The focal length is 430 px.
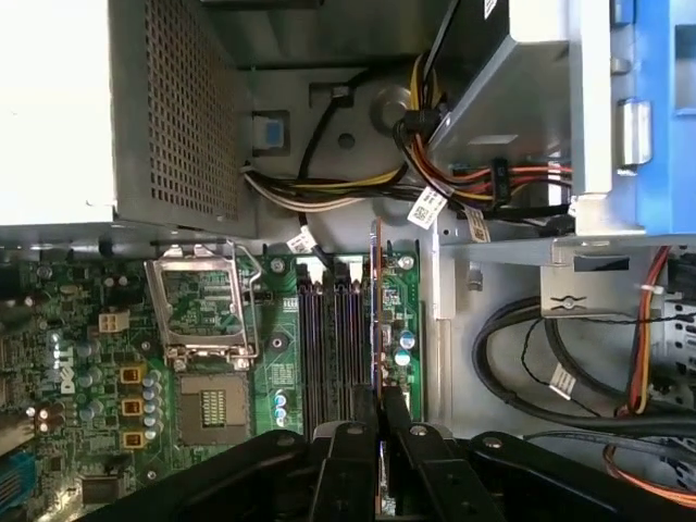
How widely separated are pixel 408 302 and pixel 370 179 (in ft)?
0.236

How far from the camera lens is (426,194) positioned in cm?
21.2

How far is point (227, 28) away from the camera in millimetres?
193

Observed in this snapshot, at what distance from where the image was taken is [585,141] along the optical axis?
92 millimetres

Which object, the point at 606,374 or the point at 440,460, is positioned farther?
the point at 606,374

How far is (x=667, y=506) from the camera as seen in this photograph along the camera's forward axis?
78 mm

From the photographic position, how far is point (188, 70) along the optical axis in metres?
0.146

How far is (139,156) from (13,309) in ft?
0.609

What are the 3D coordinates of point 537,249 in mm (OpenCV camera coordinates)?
(52, -5, 117)

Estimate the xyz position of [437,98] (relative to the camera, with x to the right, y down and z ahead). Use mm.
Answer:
(38, -72, 183)

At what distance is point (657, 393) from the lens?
0.818 ft

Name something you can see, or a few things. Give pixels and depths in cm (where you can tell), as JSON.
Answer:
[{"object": "ram", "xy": [377, 315]}, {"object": "CPU socket", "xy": [212, 408], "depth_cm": 24.2}]

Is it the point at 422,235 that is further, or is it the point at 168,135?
the point at 422,235

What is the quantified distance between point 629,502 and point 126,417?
0.245m

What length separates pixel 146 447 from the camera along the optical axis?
242 mm

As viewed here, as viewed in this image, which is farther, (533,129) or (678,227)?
(533,129)

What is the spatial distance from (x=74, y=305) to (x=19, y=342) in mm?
39

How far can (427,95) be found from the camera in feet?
0.653
